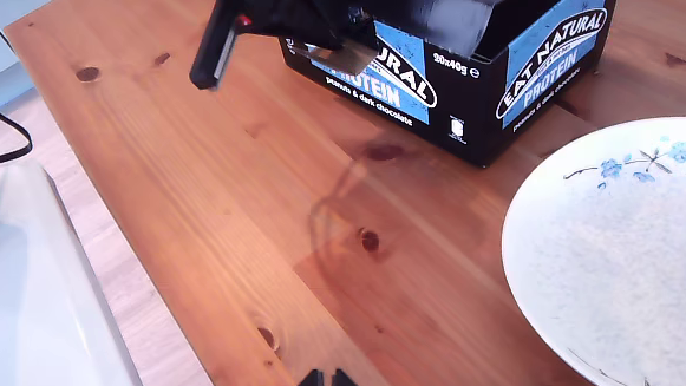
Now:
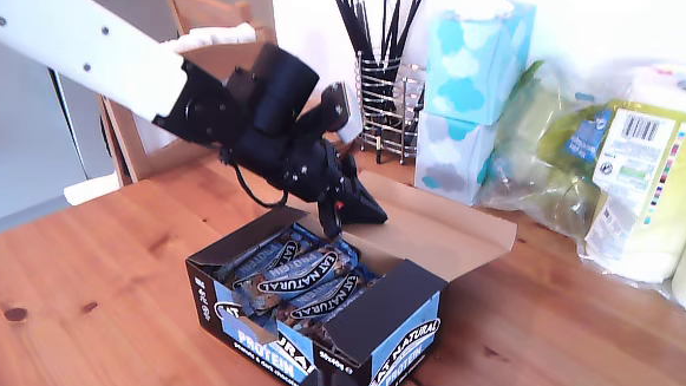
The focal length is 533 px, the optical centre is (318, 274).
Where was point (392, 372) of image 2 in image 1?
[534, 84]
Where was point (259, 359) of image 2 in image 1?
[356, 92]
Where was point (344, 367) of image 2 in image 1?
[467, 70]
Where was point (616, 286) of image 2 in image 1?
out of view
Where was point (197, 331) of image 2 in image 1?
[282, 73]
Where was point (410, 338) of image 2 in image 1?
[563, 32]
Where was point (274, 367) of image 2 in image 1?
[375, 100]
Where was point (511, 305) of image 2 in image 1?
out of view
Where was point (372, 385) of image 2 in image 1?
[506, 99]
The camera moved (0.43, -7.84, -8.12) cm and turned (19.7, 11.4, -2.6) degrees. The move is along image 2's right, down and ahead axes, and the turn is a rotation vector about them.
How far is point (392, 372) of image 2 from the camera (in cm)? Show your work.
Same point in image 1: (534, 84)
Lens distortion: small
Without the rotation = (534, 84) rotated by (-19.7, -11.4, 2.6) degrees = (413, 287)
Shift in y = 287 - 372 = -85 px
Pixels from centre = 287 - 274 = 13 px
Depth = (focal length * move down - pixels from centre * move ahead) / shift = (533 * (-7.84) - 13 * (-8.12)) / (-85) = (-4178.72 - (-105.56)) / (-85) = -4073.16 / (-85) = 47.9 cm
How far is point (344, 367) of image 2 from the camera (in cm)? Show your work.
Same point in image 1: (467, 70)
Lens distortion: small
Without the rotation = (467, 70) rotated by (-19.7, -11.4, 2.6) degrees = (355, 270)
Shift in y = 270 - 367 = -97 px
Pixels from centre = 270 - 274 = -4 px
Depth = (focal length * move down - pixels from centre * move ahead) / shift = (533 * (-7.84) - (-4) * (-8.12)) / (-97) = (-4178.72 - 32.48) / (-97) = -4211.2 / (-97) = 43.4 cm
